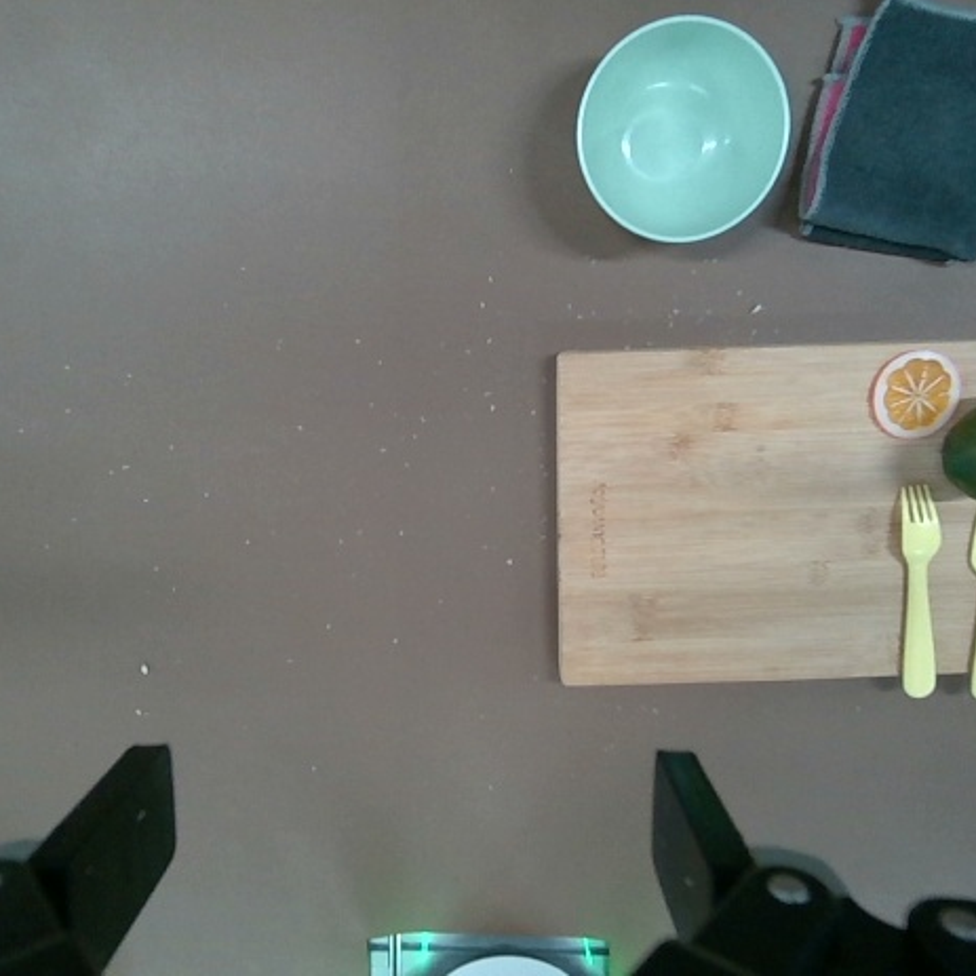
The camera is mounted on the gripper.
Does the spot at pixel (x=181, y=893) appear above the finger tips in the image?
No.
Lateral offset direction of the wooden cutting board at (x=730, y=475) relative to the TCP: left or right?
I'm going with right.
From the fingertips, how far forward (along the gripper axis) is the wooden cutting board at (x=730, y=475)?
I'd say 38.6 cm.
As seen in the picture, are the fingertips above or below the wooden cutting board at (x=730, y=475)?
The fingertips appear below the wooden cutting board at (x=730, y=475) in the picture.
